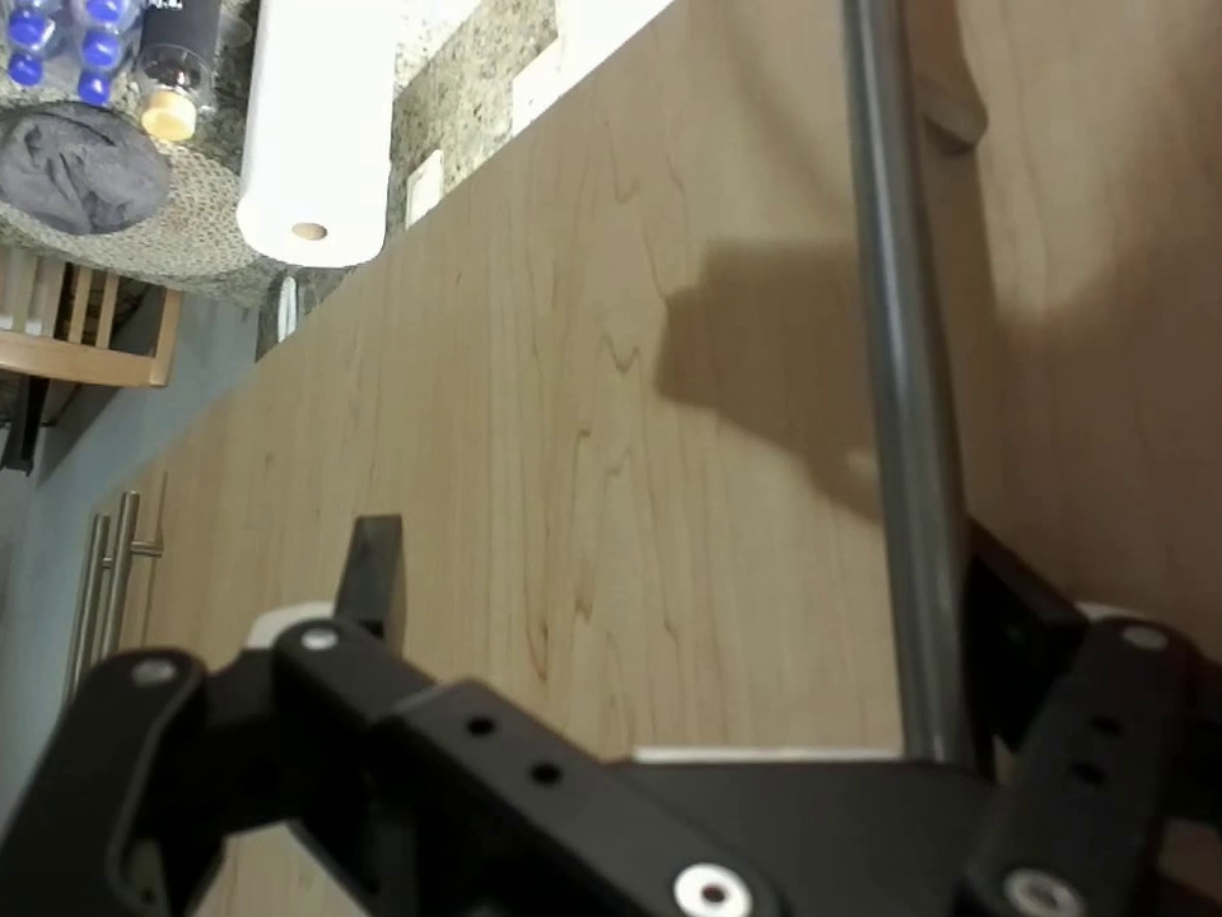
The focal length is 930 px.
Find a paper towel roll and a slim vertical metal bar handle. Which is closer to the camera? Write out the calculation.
Paper towel roll: pixel (315, 173), depth ≈ 96.9 cm
Slim vertical metal bar handle: pixel (920, 641), depth ≈ 12.9 cm
Depths: 12.9 < 96.9
Closer: slim vertical metal bar handle
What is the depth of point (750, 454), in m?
0.207
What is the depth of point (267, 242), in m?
1.038
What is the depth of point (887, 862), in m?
0.083
